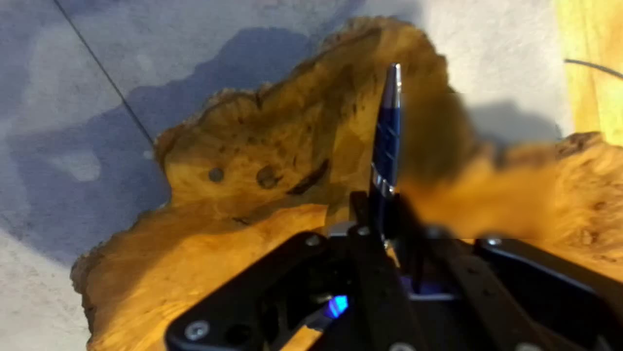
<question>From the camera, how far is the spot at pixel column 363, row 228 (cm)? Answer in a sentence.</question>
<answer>The range from the camera to the spot at pixel column 363, row 228 is 12.8 cm.</answer>
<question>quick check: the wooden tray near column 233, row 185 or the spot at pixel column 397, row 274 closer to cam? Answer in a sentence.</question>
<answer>Of the wooden tray near column 233, row 185 and the spot at pixel column 397, row 274, the one in front from the camera's view is the spot at pixel column 397, row 274.</answer>
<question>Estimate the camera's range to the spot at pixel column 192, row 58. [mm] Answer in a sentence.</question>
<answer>From the viewpoint of this photo, the spot at pixel column 192, row 58 is 180 mm away.</answer>
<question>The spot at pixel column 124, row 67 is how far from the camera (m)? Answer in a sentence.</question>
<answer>Looking through the camera, the spot at pixel column 124, row 67 is about 0.177 m away.</answer>
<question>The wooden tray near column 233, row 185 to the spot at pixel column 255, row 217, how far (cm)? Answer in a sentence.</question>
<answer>The segment joining the wooden tray near column 233, row 185 and the spot at pixel column 255, row 217 has a length of 2.3 cm.</answer>
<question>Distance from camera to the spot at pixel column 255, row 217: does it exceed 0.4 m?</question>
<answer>no</answer>
